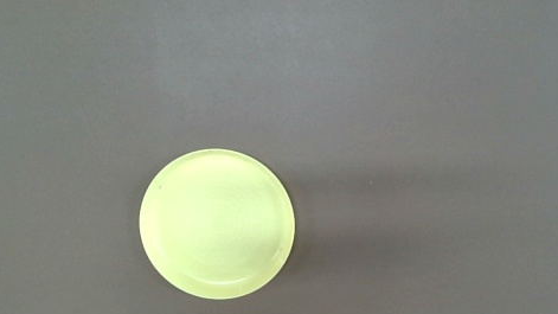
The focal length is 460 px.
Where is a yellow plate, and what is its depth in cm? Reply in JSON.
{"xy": [216, 224], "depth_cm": 56.1}
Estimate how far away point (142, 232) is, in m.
0.549
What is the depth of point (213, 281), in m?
0.571
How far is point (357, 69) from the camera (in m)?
0.532
